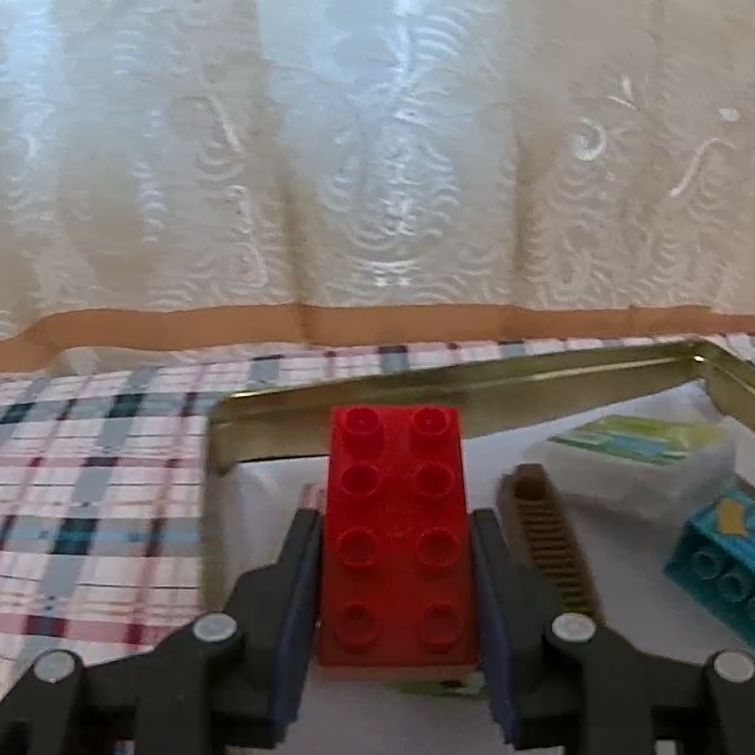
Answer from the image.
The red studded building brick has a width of 3 cm.
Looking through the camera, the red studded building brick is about 10 cm away.
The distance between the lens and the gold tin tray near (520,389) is 27 cm.
